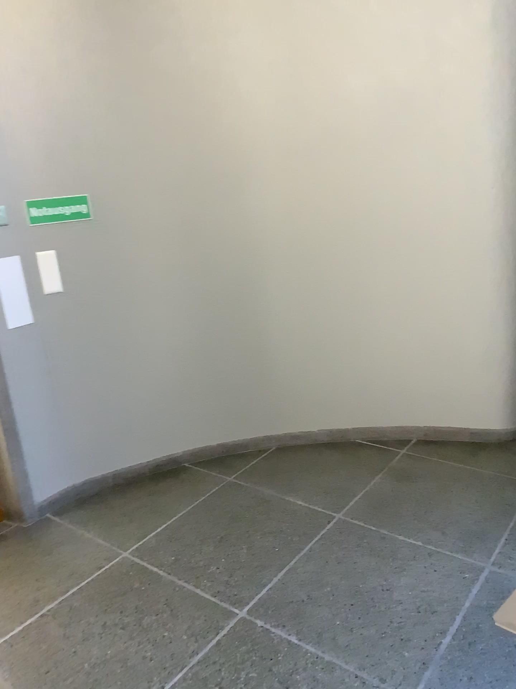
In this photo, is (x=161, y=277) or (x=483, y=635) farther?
(x=161, y=277)

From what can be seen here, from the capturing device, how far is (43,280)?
2.80 meters

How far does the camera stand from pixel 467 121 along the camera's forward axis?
2.85 m

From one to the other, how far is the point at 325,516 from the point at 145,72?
2.30m

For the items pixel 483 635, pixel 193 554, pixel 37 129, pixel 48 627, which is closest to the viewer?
pixel 483 635

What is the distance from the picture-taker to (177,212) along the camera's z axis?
3.01 m

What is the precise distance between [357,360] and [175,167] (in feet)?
4.83

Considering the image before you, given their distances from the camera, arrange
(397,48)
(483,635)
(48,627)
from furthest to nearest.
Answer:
1. (397,48)
2. (48,627)
3. (483,635)

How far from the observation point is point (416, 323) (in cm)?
320

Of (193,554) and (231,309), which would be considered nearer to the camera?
(193,554)

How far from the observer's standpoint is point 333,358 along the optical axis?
3318 mm

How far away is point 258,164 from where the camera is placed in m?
3.02

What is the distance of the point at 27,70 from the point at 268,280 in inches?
60.6

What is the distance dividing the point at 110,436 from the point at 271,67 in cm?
211

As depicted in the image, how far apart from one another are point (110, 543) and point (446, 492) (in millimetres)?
1602

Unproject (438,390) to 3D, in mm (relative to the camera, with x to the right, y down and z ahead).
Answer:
(1039, 305, 3283)

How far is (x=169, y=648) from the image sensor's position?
6.56ft

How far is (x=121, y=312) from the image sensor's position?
9.93 ft

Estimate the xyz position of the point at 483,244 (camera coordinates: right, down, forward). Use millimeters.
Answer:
(1188, -481, 2998)

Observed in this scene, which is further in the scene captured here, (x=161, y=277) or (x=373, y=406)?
(x=373, y=406)

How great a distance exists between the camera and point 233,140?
2.97 m

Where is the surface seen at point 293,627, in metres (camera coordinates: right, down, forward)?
(0.13, 1.04, 2.05)

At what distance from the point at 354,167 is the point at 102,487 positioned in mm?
2179
